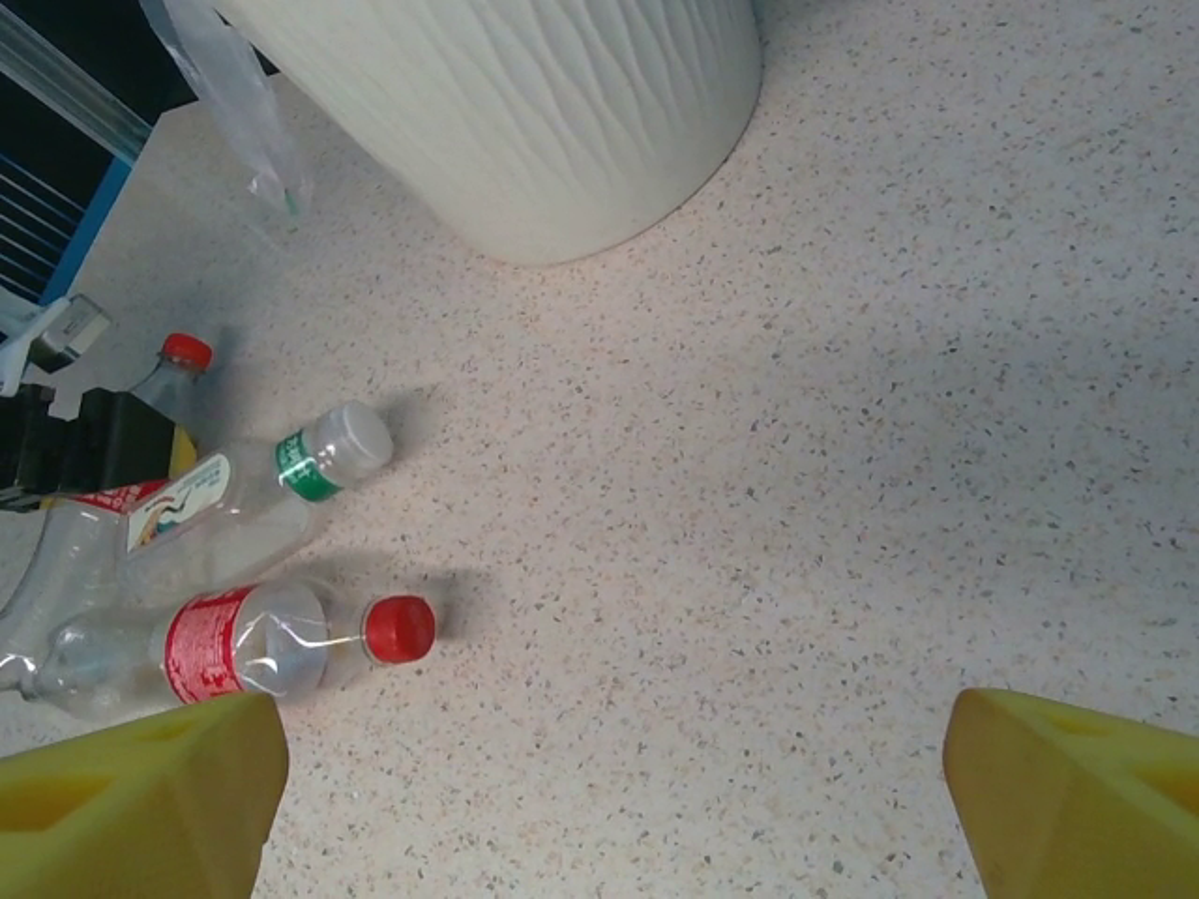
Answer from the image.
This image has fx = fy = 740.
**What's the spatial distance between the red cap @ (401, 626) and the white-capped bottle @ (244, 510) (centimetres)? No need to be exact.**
13cm.

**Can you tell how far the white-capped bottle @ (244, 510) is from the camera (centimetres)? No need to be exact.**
39cm.

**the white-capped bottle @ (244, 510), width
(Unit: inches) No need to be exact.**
3in.

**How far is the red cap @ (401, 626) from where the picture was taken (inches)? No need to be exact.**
13in.

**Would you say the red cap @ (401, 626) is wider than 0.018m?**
Yes.

